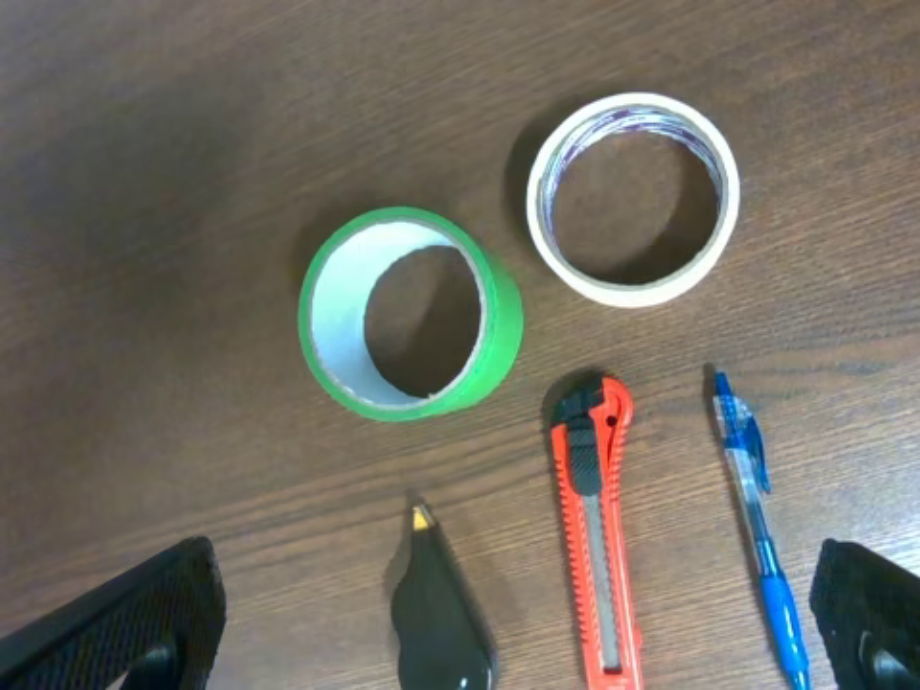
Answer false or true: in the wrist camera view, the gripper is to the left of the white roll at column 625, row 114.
true
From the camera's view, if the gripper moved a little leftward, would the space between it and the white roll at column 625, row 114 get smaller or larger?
larger
